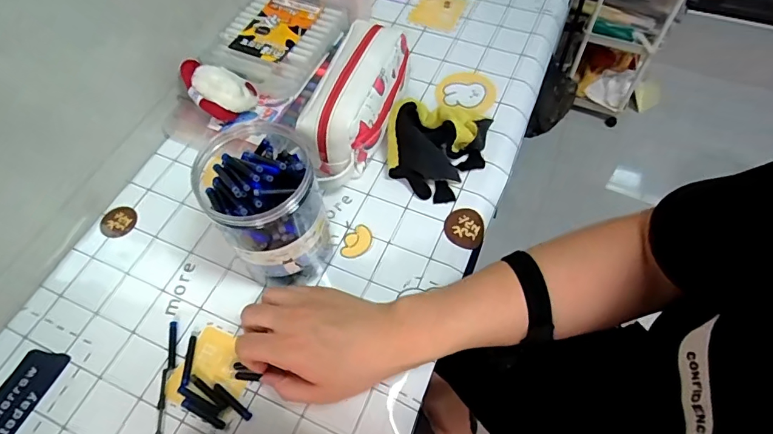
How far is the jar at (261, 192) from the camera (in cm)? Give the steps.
Edge pixels: (263, 120), (263, 284)
Actual size ≈ 15.8 cm
Size in the image = 284 − 120 = 164 px
Focal length ≈ 460 px
Distance from the camera = focal length × actual size / size in the image = 460 × 15.8 / 164 = 44.3 cm
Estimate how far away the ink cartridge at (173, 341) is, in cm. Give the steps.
Edge pixels: (174, 319), (171, 369)
Actual size ≈ 4.9 cm
Size in the image = √((174 − 171)² + (369 − 319)²) = 50 px
Distance from the camera = focal length × actual size / size in the image = 460 × 4.9 / 50 = 45.1 cm
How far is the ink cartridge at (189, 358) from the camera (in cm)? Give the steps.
Edge pixels: (193, 335), (184, 387)
Actual size ≈ 5.1 cm
Size in the image = √((193 − 184)² + (387 − 335)²) = 53 px
Distance from the camera = focal length × actual size / size in the image = 460 × 5.1 / 53 = 44.3 cm
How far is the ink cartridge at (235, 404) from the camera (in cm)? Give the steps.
Edge pixels: (214, 385), (250, 419)
Actual size ≈ 4.6 cm
Size in the image = √((250 − 214)² + (419 − 385)²) = 50 px
Distance from the camera = focal length × actual size / size in the image = 460 × 4.6 / 50 = 42.3 cm
